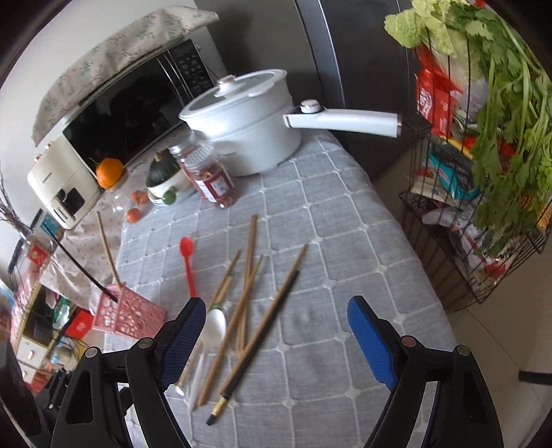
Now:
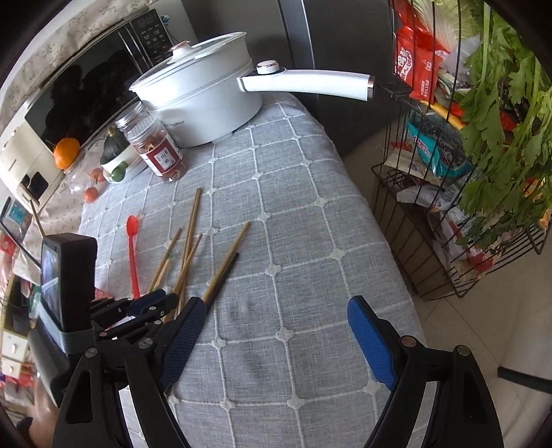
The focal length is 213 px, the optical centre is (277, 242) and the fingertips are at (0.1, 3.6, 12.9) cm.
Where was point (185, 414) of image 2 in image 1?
[245, 416]
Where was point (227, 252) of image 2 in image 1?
[288, 271]
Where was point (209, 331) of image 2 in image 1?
[274, 338]
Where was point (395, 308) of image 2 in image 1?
[428, 309]
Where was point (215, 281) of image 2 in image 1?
[279, 295]
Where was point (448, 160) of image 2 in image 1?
[464, 185]
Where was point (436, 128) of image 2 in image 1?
[453, 158]
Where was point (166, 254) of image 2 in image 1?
[227, 273]
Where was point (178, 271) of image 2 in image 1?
[240, 288]
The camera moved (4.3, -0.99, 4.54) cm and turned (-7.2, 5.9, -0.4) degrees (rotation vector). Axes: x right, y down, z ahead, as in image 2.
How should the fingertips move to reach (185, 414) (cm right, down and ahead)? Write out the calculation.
Match in image 1: (245, 416)
Lens distortion: too large to triangulate
Depth: about 16.3 cm
Right of the camera: about -10.3 cm
Down from the camera: about 19.3 cm
From the fingertips = (right, down, depth) - fingertips = (-10.3, 19.3, 16.3) - (0.1, 3.6, 12.9) = (-10.4, 15.7, 3.4) cm
Between the fingers? no
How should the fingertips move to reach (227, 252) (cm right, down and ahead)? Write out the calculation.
Match in image 1: (288, 271)
Lens distortion: small
Corrected for the turn = (288, 271) rotated by (7.2, -5.9, 0.4) degrees = (266, 244)
Shift in x = 266 - 227 = 39 px
Pixels from centre = 266 - 277 = -11 px
Depth = (focal length * move right - pixels from centre * move ahead) / shift = (213 * 4.3 - (-11) * 4.54) / 39 = (915.9 - (-49.94)) / 39 = 965.84 / 39 = 24.8 cm
Right of the camera = (x - centre x) * depth / focal length = (227 - 277) * 24.8 / 213 = -5.8 cm
Down from the camera = (y - centre y) * depth / focal length = (252 - 242) * 24.8 / 213 = 1.2 cm
From the fingertips = (right, down, depth) - fingertips = (-5.8, 1.2, 24.8) - (0.1, 3.6, 12.9) = (-5.9, -2.4, 11.9) cm
Between the fingers? no
